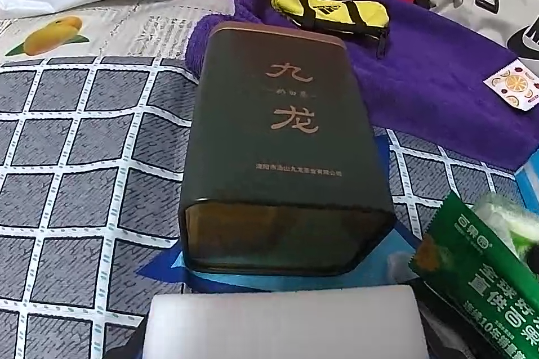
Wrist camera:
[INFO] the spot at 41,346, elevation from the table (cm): 0.0
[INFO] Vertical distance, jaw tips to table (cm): 2.1
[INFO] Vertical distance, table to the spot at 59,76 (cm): 1.7
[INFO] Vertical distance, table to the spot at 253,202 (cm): 5.6
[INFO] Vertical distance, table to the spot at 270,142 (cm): 5.9
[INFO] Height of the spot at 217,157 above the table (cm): 5.8
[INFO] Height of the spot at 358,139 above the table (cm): 5.8
